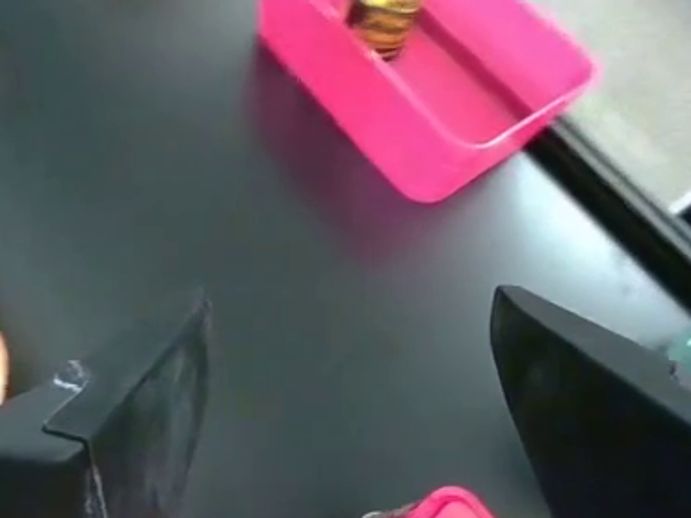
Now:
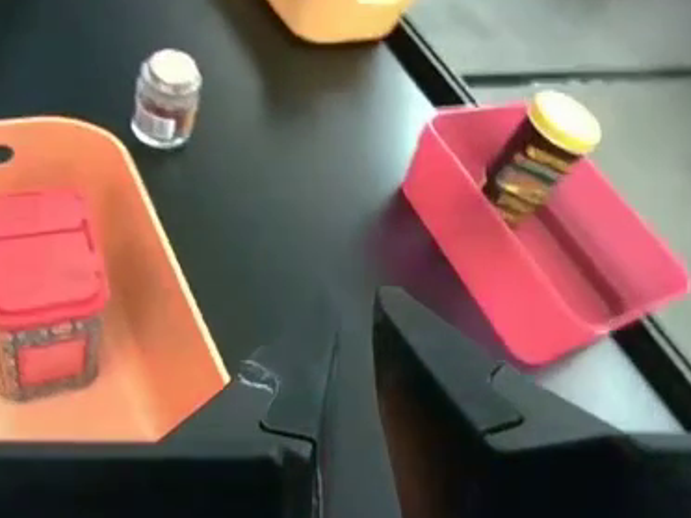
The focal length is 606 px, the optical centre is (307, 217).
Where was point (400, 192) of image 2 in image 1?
[259, 38]
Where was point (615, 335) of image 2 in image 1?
[526, 148]
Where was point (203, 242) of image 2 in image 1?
[12, 146]
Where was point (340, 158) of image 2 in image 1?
[181, 13]
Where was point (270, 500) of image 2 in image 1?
on the gripper
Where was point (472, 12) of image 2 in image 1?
out of view
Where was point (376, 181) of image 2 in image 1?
[227, 30]
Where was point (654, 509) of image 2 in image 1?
on the gripper
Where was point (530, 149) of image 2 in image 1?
out of view
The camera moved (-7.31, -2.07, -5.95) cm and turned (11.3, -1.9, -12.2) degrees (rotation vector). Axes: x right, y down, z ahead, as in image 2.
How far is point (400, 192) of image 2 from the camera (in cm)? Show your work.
Same point in image 1: (259, 38)
Lens distortion: small
Without the rotation = (259, 38) rotated by (-11.3, 1.9, 12.2) degrees = (306, 158)
Disparity in x = 306 − 400 = -94 px
Pixels from centre = 306 − 307 = -1 px
Depth = (focal length × move right − pixels from centre × move ahead) / disparity = (606 × (-7.31) − (-1) × (-5.95)) / (-94) = (-4429.86 − 5.95) / (-94) = -4435.81 / (-94) = 47.2 cm
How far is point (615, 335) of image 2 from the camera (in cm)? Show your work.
Same point in image 1: (526, 148)
Lens distortion: small
Without the rotation = (526, 148) rotated by (-11.3, 1.9, 12.2) degrees = (547, 318)
Disparity in x = 547 − 615 = -68 px
Pixels from centre = 547 − 307 = 240 px
Depth = (focal length × move right − pixels from centre × move ahead) / disparity = (606 × (-7.31) − 240 × (-5.95)) / (-68) = (-4429.86 − (-1428)) / (-68) = -3001.86 / (-68) = 44.1 cm
